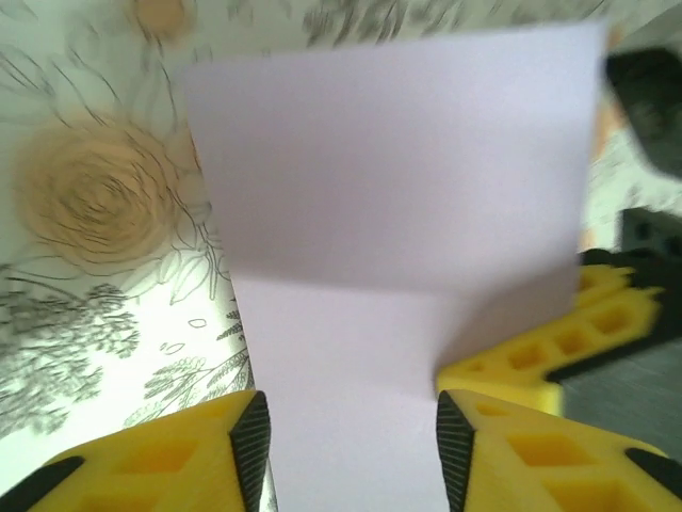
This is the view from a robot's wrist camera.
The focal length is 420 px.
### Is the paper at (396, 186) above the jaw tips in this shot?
Yes.

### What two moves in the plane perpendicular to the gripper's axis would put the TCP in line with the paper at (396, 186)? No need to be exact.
It's 0.01m right and 0.04m up in the gripper's frame.

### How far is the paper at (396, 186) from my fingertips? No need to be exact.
Something like 0.05m.

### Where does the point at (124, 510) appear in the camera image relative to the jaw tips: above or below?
The point at (124, 510) appears below the jaw tips in the camera image.

